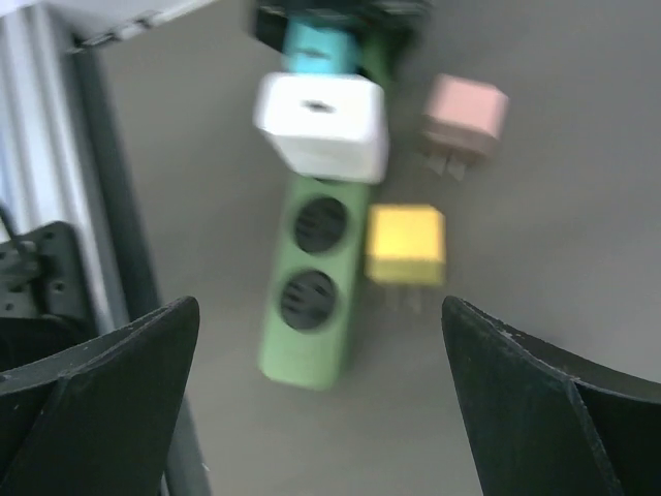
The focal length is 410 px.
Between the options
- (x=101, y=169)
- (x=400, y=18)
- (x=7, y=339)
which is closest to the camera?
(x=400, y=18)

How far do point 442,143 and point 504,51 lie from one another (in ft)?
0.313

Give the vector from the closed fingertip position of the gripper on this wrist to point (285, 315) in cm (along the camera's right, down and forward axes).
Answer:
(-2.2, 1.7, 8.7)

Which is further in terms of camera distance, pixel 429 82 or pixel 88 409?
pixel 429 82

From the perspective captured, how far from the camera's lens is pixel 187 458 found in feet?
0.857

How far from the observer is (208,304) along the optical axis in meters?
0.275

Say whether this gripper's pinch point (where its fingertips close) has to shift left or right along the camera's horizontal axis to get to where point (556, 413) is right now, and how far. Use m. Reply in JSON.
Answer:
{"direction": "right", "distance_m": 0.046}

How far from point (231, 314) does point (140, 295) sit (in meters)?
0.082

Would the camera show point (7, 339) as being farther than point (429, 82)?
No

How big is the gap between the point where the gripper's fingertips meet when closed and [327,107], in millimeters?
101

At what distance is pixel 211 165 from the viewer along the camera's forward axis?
296mm

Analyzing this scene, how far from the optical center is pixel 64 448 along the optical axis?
2.89 inches

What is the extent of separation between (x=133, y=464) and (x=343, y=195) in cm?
17.9

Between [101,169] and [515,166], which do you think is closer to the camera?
[515,166]

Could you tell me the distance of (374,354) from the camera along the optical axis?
0.826 feet

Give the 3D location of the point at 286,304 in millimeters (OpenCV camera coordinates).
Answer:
(-26, 31, 238)

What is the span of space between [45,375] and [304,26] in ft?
0.679

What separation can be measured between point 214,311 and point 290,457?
10.5cm

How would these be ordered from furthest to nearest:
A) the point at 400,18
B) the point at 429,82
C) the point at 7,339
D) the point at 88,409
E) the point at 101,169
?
the point at 101,169
the point at 429,82
the point at 7,339
the point at 400,18
the point at 88,409

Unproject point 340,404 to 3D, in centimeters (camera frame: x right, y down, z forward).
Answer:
(0.6, 9.4, 24.9)

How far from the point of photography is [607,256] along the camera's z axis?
242 mm

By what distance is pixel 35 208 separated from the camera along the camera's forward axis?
310 mm

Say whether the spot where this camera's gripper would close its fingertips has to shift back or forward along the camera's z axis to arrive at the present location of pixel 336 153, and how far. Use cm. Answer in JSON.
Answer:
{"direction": "forward", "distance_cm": 6.8}

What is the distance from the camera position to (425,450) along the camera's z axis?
23.7 cm

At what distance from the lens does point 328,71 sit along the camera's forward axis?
21.5cm

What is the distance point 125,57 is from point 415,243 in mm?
282

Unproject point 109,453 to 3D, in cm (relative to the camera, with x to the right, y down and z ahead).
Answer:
(-4.9, 4.5, 8.9)
